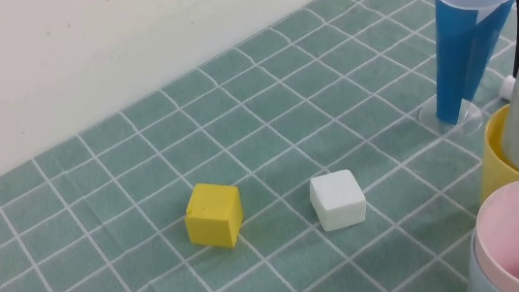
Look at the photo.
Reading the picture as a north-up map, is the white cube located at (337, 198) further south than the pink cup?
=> no
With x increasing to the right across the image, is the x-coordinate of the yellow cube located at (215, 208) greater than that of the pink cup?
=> no
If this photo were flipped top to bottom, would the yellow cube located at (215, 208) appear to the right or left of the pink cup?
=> left
